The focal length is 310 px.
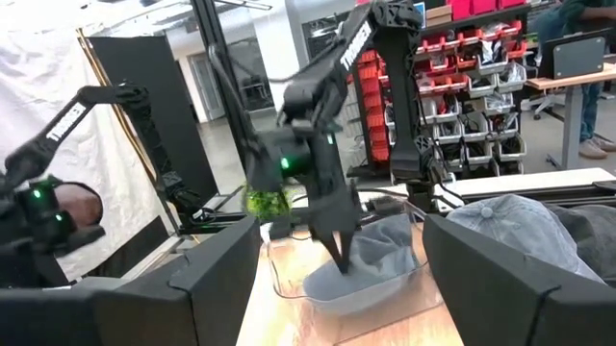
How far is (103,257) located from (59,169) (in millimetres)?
686

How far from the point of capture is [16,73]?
5.881 ft

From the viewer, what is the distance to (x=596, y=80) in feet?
5.442

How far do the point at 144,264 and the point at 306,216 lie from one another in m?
2.725

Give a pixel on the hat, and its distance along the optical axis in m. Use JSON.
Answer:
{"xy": [385, 244], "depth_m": 0.473}

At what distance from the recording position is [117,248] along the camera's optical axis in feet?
7.822

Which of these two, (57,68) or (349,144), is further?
(349,144)

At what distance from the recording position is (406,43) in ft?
1.722

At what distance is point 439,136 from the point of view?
208.2cm

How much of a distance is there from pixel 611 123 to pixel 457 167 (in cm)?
171.0

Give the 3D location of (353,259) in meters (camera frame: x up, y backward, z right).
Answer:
(-0.127, -0.462, 0.065)

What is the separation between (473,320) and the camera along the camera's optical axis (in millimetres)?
77

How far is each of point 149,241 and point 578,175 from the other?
297.4 cm

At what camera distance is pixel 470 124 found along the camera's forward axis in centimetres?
204.2

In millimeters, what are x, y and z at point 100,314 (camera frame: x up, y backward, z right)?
(-17, -37, -26)

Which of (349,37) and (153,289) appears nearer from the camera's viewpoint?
(153,289)

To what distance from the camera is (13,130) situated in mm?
1780

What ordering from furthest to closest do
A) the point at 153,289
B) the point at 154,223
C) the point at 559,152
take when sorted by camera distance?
the point at 154,223, the point at 559,152, the point at 153,289
